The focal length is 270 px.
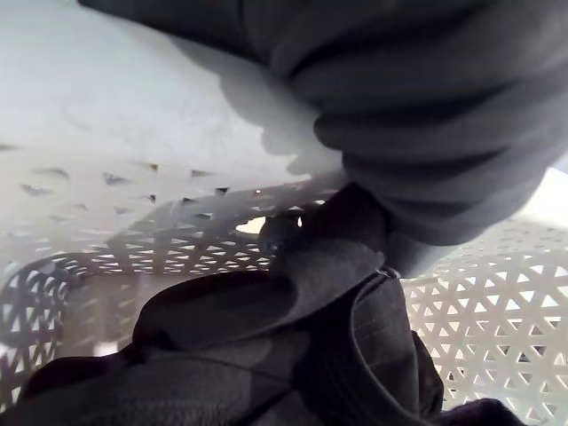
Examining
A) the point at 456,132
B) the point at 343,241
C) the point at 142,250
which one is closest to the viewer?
the point at 456,132

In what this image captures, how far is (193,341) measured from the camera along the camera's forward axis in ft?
0.222

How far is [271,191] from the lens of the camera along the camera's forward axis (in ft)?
0.292

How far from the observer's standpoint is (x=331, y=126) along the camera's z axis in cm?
6.2

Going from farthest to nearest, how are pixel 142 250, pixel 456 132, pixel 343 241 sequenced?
pixel 142 250 → pixel 343 241 → pixel 456 132

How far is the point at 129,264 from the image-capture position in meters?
0.169

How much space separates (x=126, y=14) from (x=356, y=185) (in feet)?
0.225

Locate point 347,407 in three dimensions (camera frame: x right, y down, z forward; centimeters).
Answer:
(1.4, 4.6, 6.6)

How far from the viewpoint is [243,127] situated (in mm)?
67

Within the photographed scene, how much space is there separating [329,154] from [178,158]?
41 mm

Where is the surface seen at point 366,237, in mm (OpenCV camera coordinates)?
(23, 5, 79)

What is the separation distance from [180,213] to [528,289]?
24.1 centimetres

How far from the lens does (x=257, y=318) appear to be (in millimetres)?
70

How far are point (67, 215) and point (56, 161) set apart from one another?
0.036m

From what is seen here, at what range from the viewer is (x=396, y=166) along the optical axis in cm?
6.5

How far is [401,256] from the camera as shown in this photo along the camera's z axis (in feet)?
0.297

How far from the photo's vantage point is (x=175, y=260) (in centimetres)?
16.1

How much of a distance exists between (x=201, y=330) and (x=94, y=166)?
0.052 metres

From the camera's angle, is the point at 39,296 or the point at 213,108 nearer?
the point at 213,108

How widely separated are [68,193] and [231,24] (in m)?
0.073

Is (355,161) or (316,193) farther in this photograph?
(316,193)

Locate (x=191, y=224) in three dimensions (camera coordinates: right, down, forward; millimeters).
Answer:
(-39, 1, 106)

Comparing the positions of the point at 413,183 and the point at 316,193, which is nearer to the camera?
the point at 413,183
